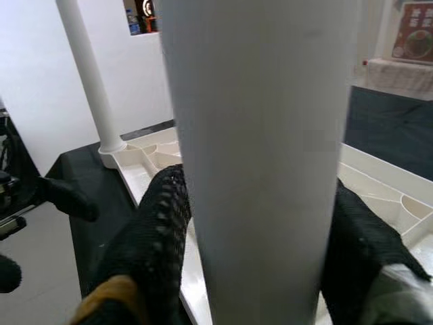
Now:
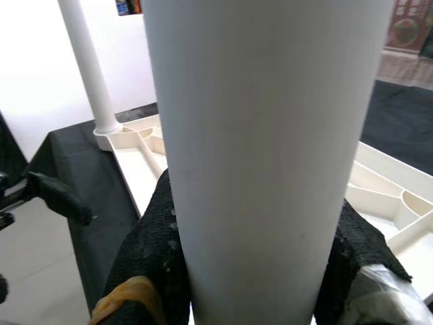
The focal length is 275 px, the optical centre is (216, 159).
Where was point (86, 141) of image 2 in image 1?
[94, 160]
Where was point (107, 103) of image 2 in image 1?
[113, 123]
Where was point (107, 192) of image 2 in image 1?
[113, 207]
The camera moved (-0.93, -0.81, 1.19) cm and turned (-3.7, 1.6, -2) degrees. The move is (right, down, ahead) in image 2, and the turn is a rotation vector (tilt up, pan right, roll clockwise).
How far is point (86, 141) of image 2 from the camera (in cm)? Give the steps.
Match in image 1: (94, 160)
Lens distortion: small
With the camera's turn undone = (94, 160) rotated by (3.7, -1.6, 2) degrees = (85, 138)
Parallax in y = 138 − 141 = -3 px, too small to triangulate
Depth ≈ 50.6 cm
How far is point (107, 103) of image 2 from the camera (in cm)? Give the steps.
Match in image 1: (113, 123)
Lens distortion: small
With the camera's turn undone = (113, 123) rotated by (3.7, -1.6, 2) degrees = (105, 100)
Parallax in y = 100 − 103 = -3 px, too small to triangulate
Depth ≈ 48.0 cm
